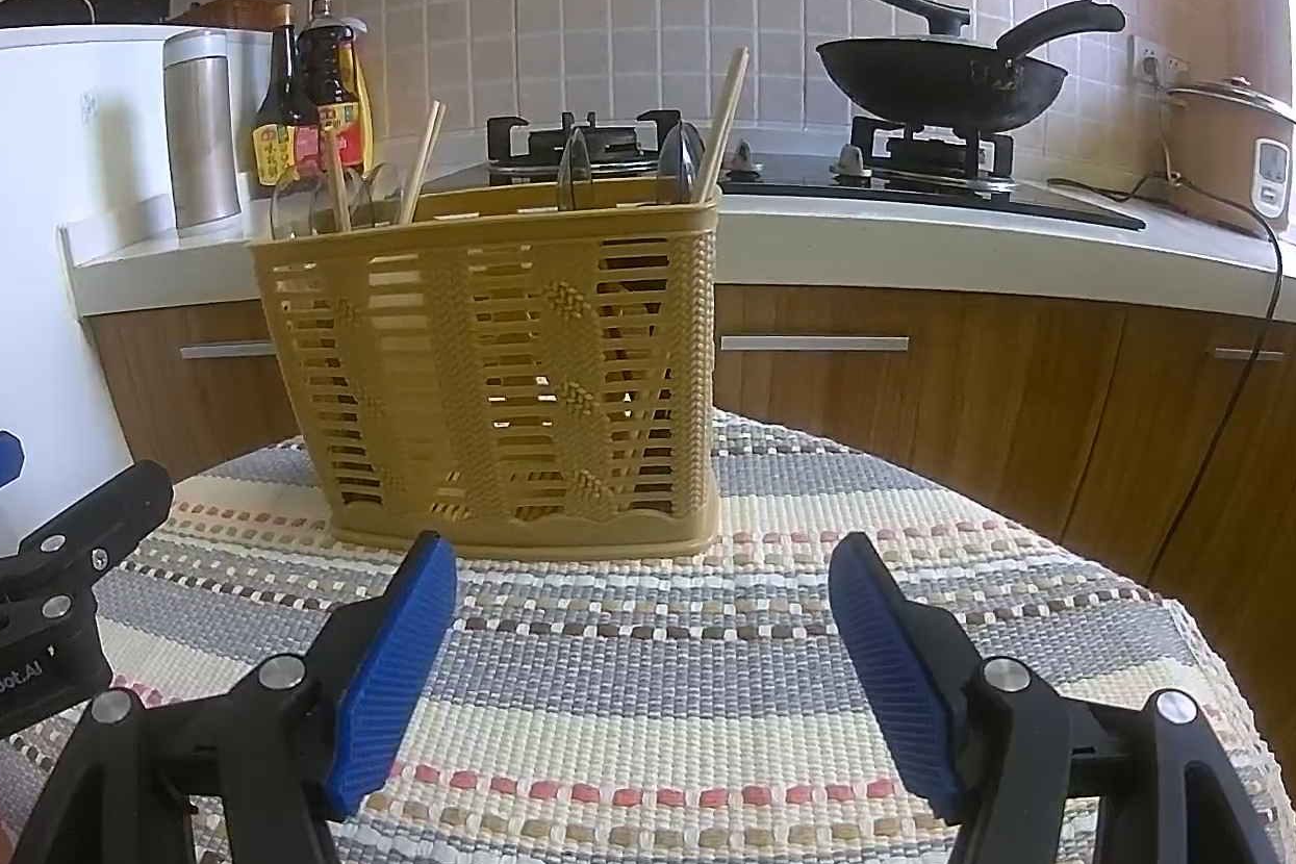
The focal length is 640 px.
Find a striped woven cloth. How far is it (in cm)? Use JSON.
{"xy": [646, 831], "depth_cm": 15.4}
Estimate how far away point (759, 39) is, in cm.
87.1
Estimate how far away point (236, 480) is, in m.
0.321
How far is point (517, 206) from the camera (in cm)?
27.1
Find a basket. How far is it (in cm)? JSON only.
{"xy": [496, 371], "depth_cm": 22.9}
